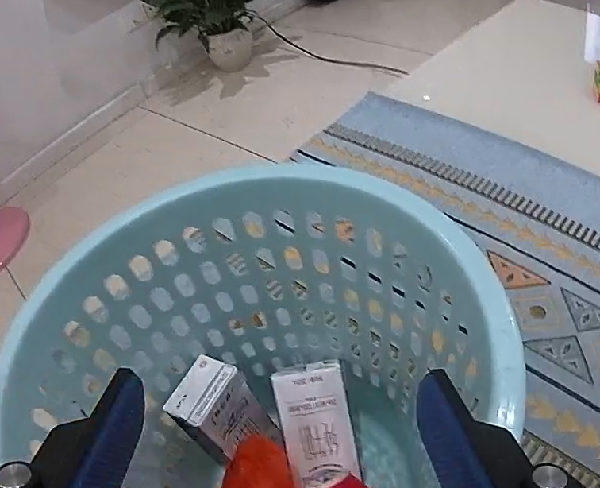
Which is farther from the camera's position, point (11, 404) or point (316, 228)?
point (316, 228)

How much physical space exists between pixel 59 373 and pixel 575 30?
1.08 m

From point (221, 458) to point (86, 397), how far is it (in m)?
0.13

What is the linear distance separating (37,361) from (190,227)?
128 mm

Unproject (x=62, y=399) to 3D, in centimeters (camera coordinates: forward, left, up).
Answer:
(26.1, 14.4, -9.4)

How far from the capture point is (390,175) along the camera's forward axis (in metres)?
0.65

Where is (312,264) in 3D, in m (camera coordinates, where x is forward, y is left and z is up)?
(0.322, -0.008, -0.013)

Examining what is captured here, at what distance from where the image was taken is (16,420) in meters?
0.21

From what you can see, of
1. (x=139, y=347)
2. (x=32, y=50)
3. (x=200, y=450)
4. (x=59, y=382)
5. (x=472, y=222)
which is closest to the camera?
(x=59, y=382)

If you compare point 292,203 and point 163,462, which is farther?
point 163,462

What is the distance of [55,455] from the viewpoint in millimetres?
77

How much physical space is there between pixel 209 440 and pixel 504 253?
37.9 centimetres

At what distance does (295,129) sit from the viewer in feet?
4.81

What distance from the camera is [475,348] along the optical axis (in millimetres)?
206

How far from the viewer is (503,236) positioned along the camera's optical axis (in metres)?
0.54

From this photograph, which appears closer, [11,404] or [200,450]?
[11,404]

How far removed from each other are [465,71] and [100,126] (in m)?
1.45

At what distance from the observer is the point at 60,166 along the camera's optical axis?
5.411ft

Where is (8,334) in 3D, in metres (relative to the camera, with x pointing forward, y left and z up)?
(0.243, 0.169, -0.051)

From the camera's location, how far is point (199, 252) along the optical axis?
31.8 cm

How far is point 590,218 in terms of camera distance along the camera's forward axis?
1.735ft

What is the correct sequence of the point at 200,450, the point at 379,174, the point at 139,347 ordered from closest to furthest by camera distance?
the point at 139,347 < the point at 200,450 < the point at 379,174

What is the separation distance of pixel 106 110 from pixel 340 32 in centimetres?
99.5
